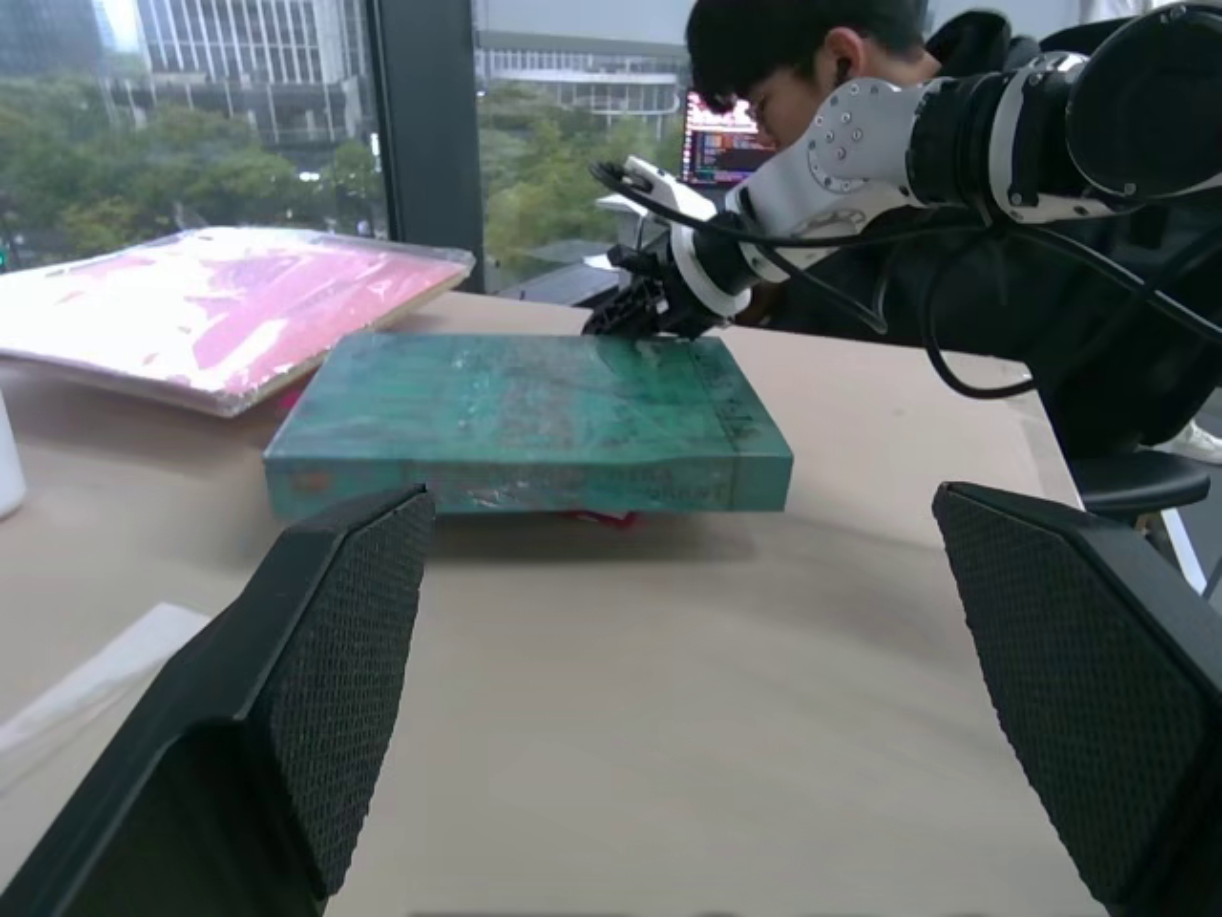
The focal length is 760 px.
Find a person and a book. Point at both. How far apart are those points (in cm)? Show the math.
Person: at (800, 56), depth: about 67.3 cm
Book: at (537, 409), depth: about 39.2 cm
Difference across the image: about 39.9 cm
Depth difference = 67.3 - 39.2 = 28.1 cm
Distance = sqrt(difference across the image^2 + depth difference^2) = sqrt(39.9^2 + 28.1^2) = 48.8 cm
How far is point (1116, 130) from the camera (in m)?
0.268
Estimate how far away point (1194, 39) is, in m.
0.246
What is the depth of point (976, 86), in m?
0.316
